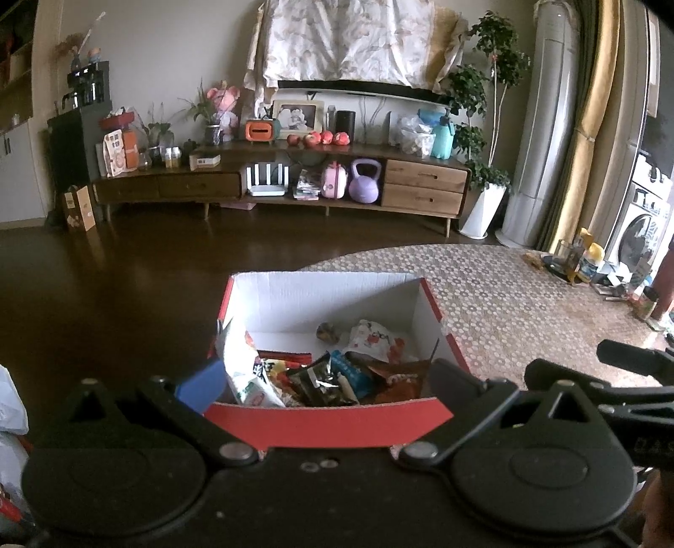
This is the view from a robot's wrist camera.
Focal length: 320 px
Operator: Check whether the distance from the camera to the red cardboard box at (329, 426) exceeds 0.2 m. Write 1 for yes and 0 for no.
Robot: 1
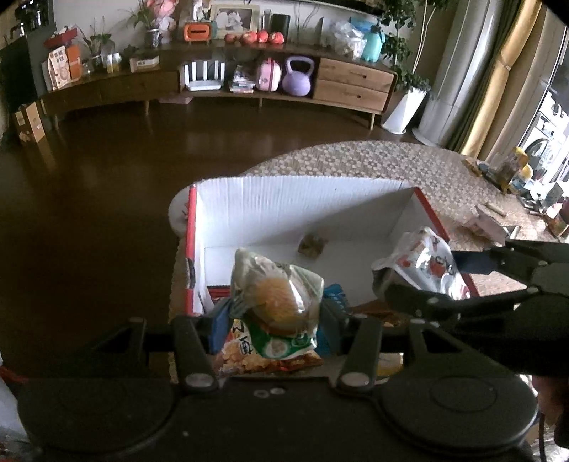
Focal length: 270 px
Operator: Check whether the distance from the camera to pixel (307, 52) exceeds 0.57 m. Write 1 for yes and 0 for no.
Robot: 1
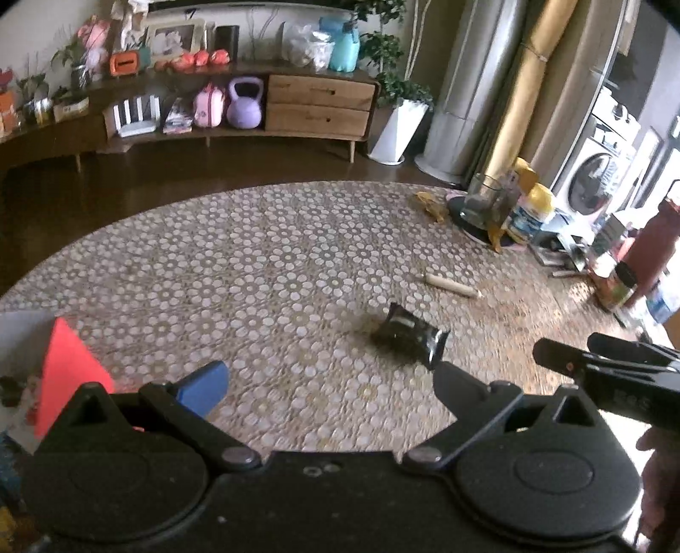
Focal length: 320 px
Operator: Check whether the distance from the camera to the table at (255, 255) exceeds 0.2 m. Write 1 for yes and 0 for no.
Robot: 1
